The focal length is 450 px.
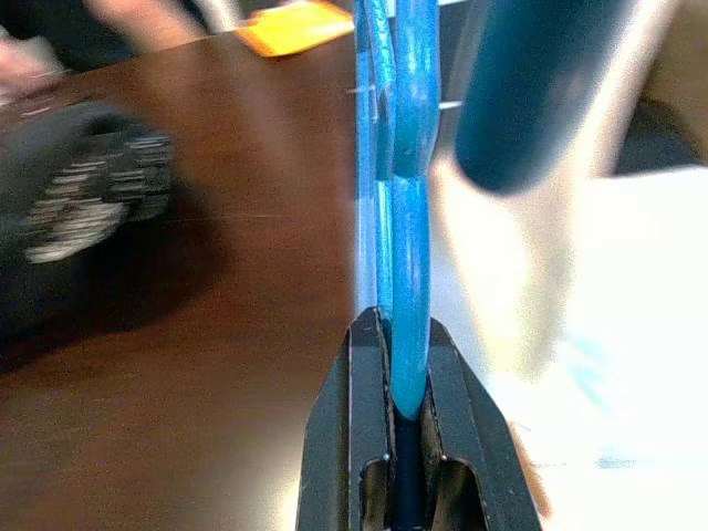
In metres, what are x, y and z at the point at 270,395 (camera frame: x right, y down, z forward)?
(-0.033, 0.058, 0.185)

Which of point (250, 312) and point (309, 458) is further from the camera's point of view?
point (250, 312)

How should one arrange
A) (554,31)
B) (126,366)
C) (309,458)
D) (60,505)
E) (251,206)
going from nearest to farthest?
(309,458), (554,31), (60,505), (126,366), (251,206)

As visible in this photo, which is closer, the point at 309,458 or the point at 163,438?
the point at 309,458

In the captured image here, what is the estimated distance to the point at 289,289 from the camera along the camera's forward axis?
227mm

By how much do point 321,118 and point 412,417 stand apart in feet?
1.039

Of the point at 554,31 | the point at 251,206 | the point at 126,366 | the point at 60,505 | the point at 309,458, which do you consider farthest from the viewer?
the point at 251,206

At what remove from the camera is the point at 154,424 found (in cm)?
18.8

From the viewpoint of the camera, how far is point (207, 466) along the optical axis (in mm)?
169

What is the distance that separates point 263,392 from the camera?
0.613 ft

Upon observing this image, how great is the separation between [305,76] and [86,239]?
0.277m

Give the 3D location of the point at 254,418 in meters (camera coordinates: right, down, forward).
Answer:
(-0.039, 0.065, 0.179)

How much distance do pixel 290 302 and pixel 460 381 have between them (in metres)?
0.152

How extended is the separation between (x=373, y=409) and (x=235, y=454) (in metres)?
0.123

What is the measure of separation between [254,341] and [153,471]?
65mm

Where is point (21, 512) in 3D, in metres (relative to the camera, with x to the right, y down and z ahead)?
(-0.127, 0.099, 0.173)

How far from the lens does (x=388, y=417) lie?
0.227 feet

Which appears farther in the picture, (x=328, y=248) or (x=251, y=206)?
(x=251, y=206)

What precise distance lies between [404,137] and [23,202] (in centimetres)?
21.7

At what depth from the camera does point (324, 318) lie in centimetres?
20.7

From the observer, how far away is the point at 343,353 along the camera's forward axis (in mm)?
84

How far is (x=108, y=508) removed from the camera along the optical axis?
0.544 ft

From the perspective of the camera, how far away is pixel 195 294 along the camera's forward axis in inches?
9.43
